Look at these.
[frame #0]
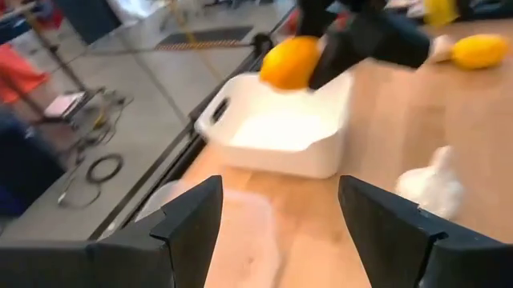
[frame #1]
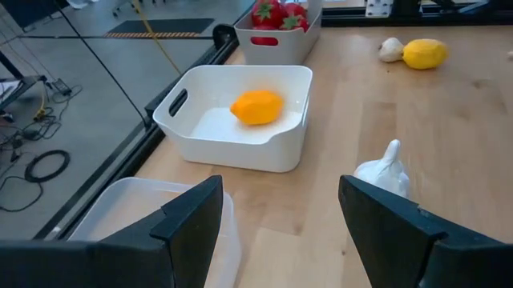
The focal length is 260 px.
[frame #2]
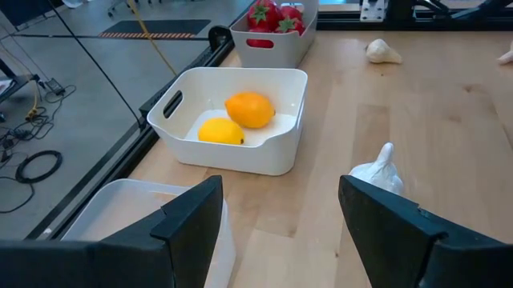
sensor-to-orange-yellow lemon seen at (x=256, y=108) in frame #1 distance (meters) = 0.38
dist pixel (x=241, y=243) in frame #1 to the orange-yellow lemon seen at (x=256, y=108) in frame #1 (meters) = 0.19
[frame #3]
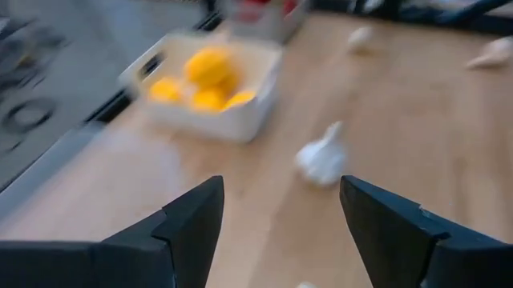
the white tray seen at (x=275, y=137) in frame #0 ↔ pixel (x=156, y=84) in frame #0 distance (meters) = 2.69
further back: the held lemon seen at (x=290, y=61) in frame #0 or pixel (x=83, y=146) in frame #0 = pixel (x=83, y=146) in frame #0
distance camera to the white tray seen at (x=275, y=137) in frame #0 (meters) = 0.42
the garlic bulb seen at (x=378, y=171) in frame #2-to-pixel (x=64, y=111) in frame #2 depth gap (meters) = 1.87
